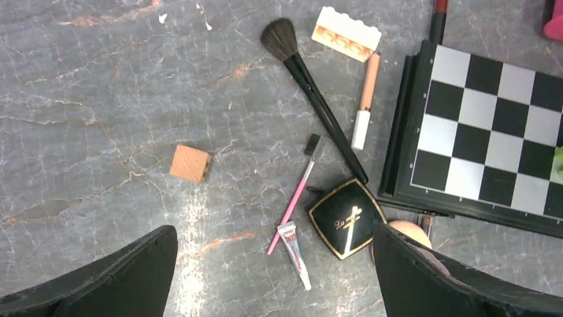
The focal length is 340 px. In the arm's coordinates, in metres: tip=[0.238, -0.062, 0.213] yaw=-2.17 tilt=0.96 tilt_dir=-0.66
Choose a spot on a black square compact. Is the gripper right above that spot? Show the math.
Black square compact: pixel (345, 213)
Going straight down, the gripper lands at: (258, 223)
Error right in the picture ≈ 0.084 m
Error up in the picture ≈ 0.010 m
Picture right, in the arm's axes = (cos(yaw), sin(yaw)) = (cos(-2.17), sin(-2.17)) = (-0.564, -0.826)
Picture up, in the arm's axes = (-sin(yaw), cos(yaw)) = (0.826, -0.564)
Move = error right · picture right + error up · picture up = 0.084 · (-0.564, -0.826) + 0.010 · (0.826, -0.564) = (-0.039, -0.075) m
Target = tip + move = (0.238, -0.062) + (-0.039, -0.075) = (0.199, -0.137) m
Distance to move = √((-0.039)² + (-0.075)²) = 0.085 m
Lined up (within 0.02 m)? 0.085 ≥ 0.02, so no
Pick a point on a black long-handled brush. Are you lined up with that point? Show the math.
Black long-handled brush: pixel (278, 35)
Going straight down, the gripper lands at: (258, 223)
Error right in the picture ≈ 0.019 m
Error up in the picture ≈ 0.187 m
Picture right, in the arm's axes = (cos(yaw), sin(yaw)) = (cos(-2.17), sin(-2.17)) = (-0.564, -0.826)
Picture up, in the arm's axes = (-sin(yaw), cos(yaw)) = (0.826, -0.564)
Move = error right · picture right + error up · picture up = 0.019 · (-0.564, -0.826) + 0.187 · (0.826, -0.564) = (0.144, -0.121) m
Target = tip + move = (0.238, -0.062) + (0.144, -0.121) = (0.382, -0.183) m
Distance to move = √(0.144² + (-0.121)²) = 0.188 m
Lined up (within 0.02 m)? 0.188 ≥ 0.02, so no
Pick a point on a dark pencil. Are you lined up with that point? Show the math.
Dark pencil: pixel (438, 23)
Going straight down, the gripper lands at: (258, 223)
Error right in the picture ≈ 0.192 m
Error up in the picture ≈ 0.214 m
Picture right, in the arm's axes = (cos(yaw), sin(yaw)) = (cos(-2.17), sin(-2.17)) = (-0.564, -0.826)
Picture up, in the arm's axes = (-sin(yaw), cos(yaw)) = (0.826, -0.564)
Move = error right · picture right + error up · picture up = 0.192 · (-0.564, -0.826) + 0.214 · (0.826, -0.564) = (0.068, -0.279) m
Target = tip + move = (0.238, -0.062) + (0.068, -0.279) = (0.306, -0.341) m
Distance to move = √(0.068² + (-0.279)²) = 0.287 m
Lined up (within 0.02 m)? 0.287 ≥ 0.02, so no
